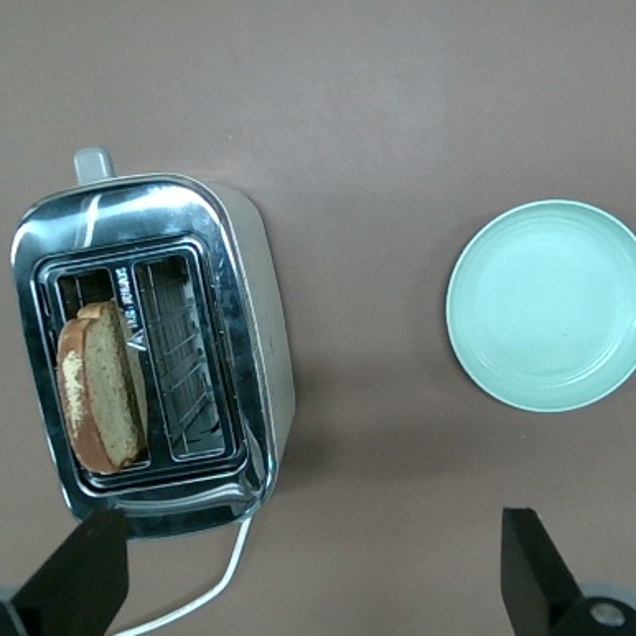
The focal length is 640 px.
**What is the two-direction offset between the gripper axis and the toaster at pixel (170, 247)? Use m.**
Left 0.112 meters, then up 0.061 meters

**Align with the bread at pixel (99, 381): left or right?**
Left

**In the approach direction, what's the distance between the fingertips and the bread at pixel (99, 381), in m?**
0.233 meters

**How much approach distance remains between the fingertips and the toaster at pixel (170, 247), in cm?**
25.9 centimeters

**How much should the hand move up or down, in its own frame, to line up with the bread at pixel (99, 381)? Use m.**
Down 0.021 meters

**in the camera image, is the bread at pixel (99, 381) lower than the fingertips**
No

